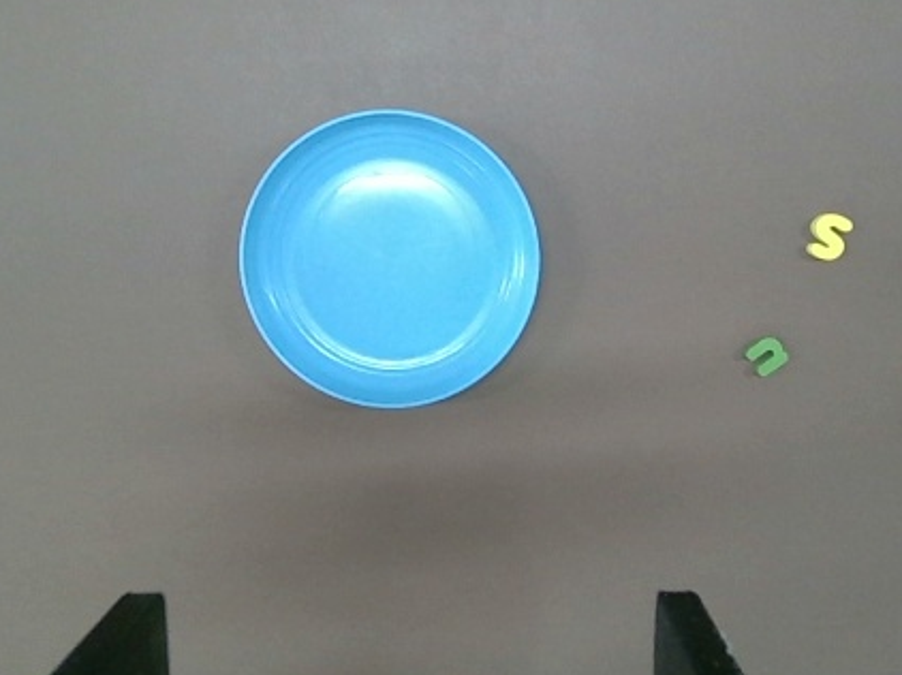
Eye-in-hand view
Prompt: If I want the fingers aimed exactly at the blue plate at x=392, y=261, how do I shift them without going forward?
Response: Left: 4.1 cm, then up: 5.1 cm.

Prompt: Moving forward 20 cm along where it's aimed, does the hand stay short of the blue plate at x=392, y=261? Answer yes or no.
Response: Yes.

